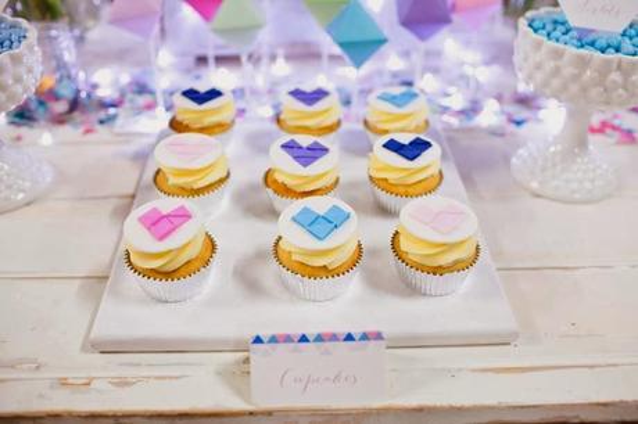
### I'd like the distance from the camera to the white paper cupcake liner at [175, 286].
850 millimetres.

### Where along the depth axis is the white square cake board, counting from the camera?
873 millimetres.

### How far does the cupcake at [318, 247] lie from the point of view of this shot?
839 millimetres.

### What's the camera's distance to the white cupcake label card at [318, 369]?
796 millimetres.

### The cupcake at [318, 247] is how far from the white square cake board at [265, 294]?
64 millimetres.

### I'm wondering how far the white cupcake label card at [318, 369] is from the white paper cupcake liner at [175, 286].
130 millimetres.

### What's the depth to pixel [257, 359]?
793 millimetres.

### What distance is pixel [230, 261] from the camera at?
906 millimetres.

